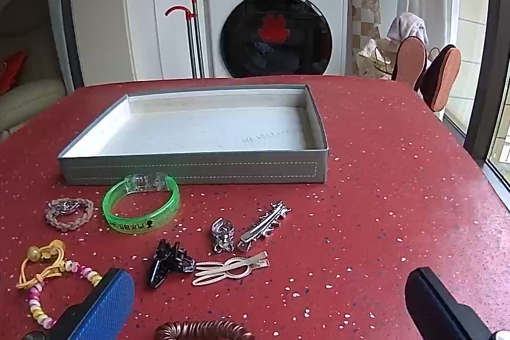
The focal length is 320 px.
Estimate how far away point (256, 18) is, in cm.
126.3
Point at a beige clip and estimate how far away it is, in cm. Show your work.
Location: (230, 268)
Endpoints: (195, 275), (269, 262)
Size in the image = √((269 − 195)² + (275 − 262)²) = 75 px
Physical size ≈ 5.4 cm
Depth = focal length × physical size / size in the image = 320 × 5.4 / 75 = 23.0 cm
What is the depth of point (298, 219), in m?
0.268
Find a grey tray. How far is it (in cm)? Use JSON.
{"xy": [193, 171], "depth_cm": 30.6}
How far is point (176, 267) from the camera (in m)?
0.210
